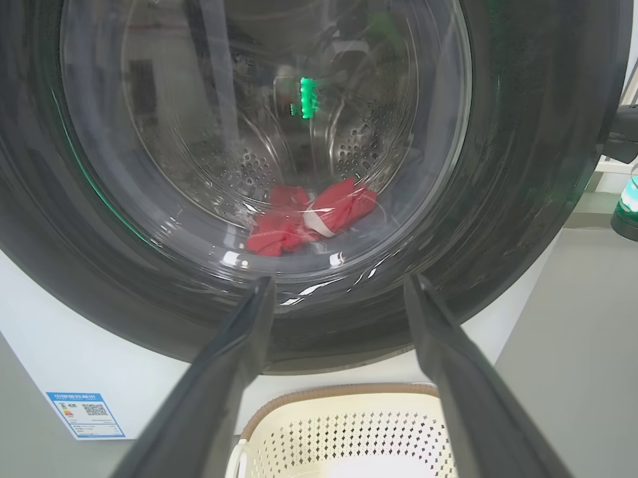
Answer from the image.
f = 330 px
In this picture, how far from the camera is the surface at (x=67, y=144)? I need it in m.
0.271 m.
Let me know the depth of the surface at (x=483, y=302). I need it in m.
0.300 m.
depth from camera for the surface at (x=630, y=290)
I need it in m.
0.916 m.
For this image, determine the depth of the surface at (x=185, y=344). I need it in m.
0.327 m.
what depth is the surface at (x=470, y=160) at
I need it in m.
0.270 m.
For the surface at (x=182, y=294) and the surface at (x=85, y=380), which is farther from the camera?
The surface at (x=85, y=380).
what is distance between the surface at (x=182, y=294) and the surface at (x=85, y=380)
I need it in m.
0.207 m.
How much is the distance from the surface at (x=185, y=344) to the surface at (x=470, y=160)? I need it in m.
0.322 m.
